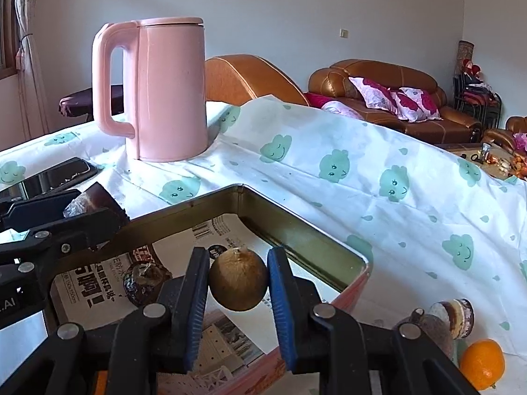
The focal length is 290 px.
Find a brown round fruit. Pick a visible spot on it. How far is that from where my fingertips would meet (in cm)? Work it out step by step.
Where the fingertips would meet: at (238, 261), depth ≈ 12.9 cm
Brown round fruit: at (238, 274), depth ≈ 10.7 cm
Forward = object depth - fingertip depth = 10.7 - 12.9 = -2.2 cm
Right of the fingertips ≈ 0.0 cm
Down from the fingertips ≈ -0.1 cm
Straight-line distance = √(forward² + right² + down²) = √((-2.2)² + 0.0² + (-0.1)²) = 2.2 cm
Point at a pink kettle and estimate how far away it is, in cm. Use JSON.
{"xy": [163, 50], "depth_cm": 35.8}
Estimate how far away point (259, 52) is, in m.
2.380
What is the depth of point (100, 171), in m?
0.383
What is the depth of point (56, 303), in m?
0.174
